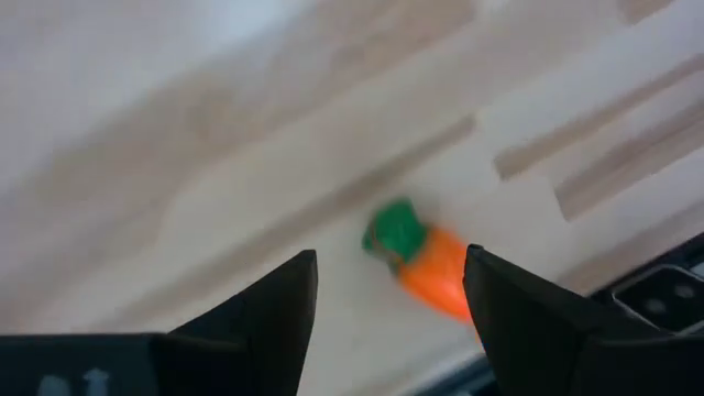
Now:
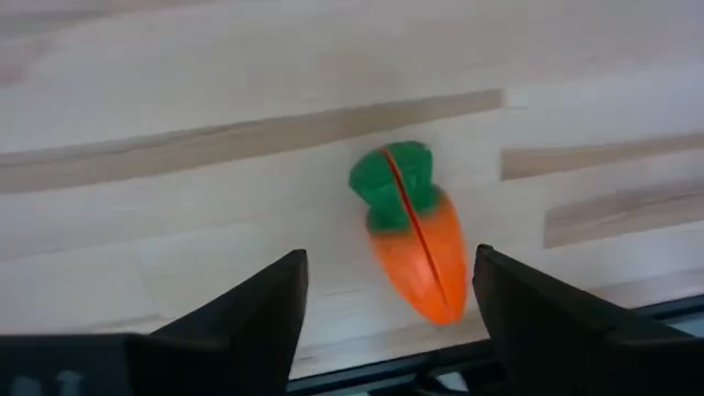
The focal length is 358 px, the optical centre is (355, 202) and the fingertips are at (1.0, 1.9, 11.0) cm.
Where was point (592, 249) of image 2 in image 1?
[608, 208]
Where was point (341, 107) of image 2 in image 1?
[348, 180]
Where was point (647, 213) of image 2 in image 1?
[647, 158]
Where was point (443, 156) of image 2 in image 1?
[446, 183]
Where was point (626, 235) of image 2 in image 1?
[636, 185]
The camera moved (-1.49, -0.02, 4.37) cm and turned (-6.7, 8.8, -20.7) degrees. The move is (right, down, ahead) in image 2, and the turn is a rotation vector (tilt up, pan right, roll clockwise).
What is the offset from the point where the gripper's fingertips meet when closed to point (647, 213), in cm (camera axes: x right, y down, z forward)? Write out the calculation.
In image 1: (647, 158)
Lens distortion: small
Without the rotation = (647, 158) rotated by (6.7, -8.8, 20.7) degrees = (571, 210)
Disparity in x = 571 - 647 = -76 px
Pixels from centre = 571 - 355 = 216 px
Depth = (focal length · move right - pixels from centre · move ahead) / disparity = (358 · (-1.49) - 216 · 4.37) / (-76) = (-533.42 - 943.92) / (-76) = -1477.34 / (-76) = 19.4 cm
Right of the camera ≈ 16.1 cm
Down from the camera ≈ 0.7 cm
Offset = (right, down, depth) - fingertips = (16.1, 0.7, 19.4) - (1.0, 1.9, 11.0) = (15.1, -1.2, 8.4) cm
Between the fingers? no
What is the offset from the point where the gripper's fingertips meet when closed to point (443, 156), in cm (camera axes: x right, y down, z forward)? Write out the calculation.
In image 1: (446, 183)
Lens distortion: small
Without the rotation = (446, 183) rotated by (6.7, -8.8, 20.7) degrees = (399, 166)
Disparity in x = 399 - 443 = -44 px
Pixels from centre = 399 - 355 = 44 px
Depth = (focal length · move right - pixels from centre · move ahead) / disparity = (358 · (-1.49) - 44 · 4.37) / (-44) = (-533.42 - 192.28) / (-44) = -725.7 / (-44) = 16.5 cm
Right of the camera = (x - centre x) · depth / focal length = (443 - 355) · 16.5 / 358 = 4.1 cm
Down from the camera = (y - centre y) · depth / focal length = (156 - 202) · 16.5 / 358 = -2.1 cm
Offset = (right, down, depth) - fingertips = (4.1, -2.1, 16.5) - (1.0, 1.9, 11.0) = (3.1, -4.0, 5.5) cm
Between the fingers? no
